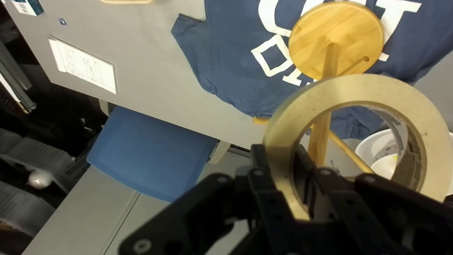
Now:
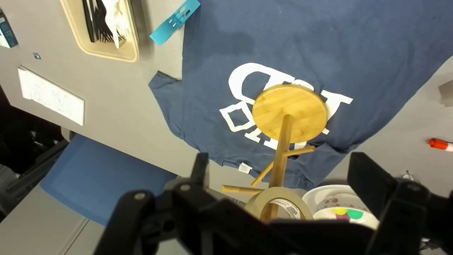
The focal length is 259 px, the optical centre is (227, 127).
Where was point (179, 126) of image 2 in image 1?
[210, 79]
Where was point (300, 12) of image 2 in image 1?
out of view
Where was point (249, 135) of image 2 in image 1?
[287, 78]
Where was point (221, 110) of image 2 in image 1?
[252, 51]
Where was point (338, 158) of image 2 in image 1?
hidden
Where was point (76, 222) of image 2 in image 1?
[129, 195]
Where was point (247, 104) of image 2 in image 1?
[283, 37]
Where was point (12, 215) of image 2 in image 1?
[72, 193]
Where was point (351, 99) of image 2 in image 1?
[419, 4]
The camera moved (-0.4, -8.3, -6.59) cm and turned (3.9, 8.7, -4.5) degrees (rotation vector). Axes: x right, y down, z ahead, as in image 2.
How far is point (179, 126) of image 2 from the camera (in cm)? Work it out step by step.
Same point in image 1: (210, 79)
Lens distortion: small
Without the rotation = (210, 79) rotated by (-3.9, -8.7, 4.5) degrees = (173, 94)
Parallax in y = 94 - 126 = -32 px
Pixels from centre = 94 - 127 = -33 px
Depth = (focal length * move down - pixels from centre * move ahead) / parallax = (259 * (-8.3) - (-33) * (-6.59)) / (-32) = (-2149.7 - 217.47) / (-32) = -2367.17 / (-32) = 74.0 cm
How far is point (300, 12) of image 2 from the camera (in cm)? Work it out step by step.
Same point in image 1: out of view, so can't triangulate
Estimated depth ~ 43.7 cm
